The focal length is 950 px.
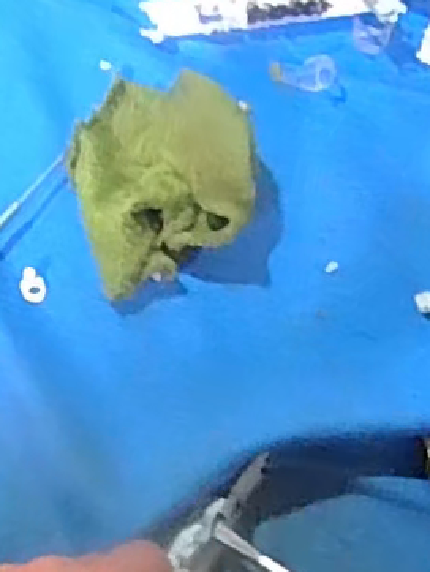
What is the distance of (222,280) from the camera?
455mm

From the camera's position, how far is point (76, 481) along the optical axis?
390mm

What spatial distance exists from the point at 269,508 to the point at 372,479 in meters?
0.05

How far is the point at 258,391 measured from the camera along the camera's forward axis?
0.42 metres

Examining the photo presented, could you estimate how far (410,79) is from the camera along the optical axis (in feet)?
1.73

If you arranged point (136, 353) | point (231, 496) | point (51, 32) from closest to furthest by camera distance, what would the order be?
point (231, 496), point (136, 353), point (51, 32)

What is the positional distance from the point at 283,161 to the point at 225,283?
80 millimetres

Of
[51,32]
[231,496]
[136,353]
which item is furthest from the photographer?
[51,32]

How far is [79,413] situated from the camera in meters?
0.41

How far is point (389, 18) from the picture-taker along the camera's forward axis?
0.53 meters

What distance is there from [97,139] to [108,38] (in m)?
0.08

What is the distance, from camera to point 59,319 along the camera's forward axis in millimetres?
439

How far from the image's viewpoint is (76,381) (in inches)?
16.63

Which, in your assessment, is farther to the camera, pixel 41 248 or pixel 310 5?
pixel 310 5

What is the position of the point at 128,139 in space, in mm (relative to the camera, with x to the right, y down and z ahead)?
(-45, -75, 489)

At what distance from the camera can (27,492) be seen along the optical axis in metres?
0.39

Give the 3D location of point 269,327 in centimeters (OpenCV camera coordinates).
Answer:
(2.5, 2.0, 44.7)

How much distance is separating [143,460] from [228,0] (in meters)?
0.27

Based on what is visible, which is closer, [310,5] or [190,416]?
[190,416]

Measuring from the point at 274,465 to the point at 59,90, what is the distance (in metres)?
0.24

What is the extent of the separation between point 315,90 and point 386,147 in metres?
0.05

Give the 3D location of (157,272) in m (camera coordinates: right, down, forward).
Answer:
(-0.027, -0.006, 0.447)

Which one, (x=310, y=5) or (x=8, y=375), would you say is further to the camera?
(x=310, y=5)
